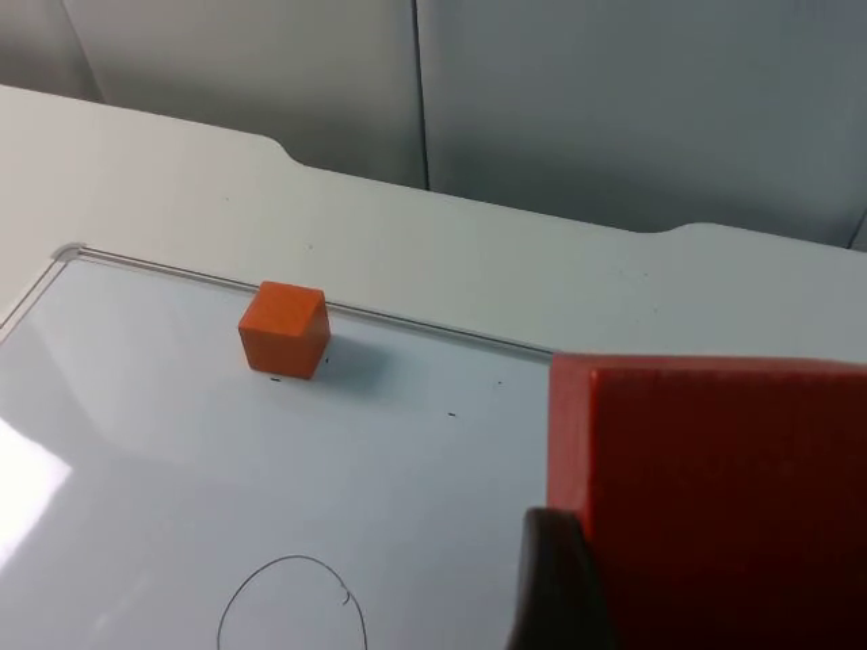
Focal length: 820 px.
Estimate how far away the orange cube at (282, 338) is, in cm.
62.9
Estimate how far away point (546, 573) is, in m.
0.10
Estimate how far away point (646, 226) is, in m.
0.80
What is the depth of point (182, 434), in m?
0.60
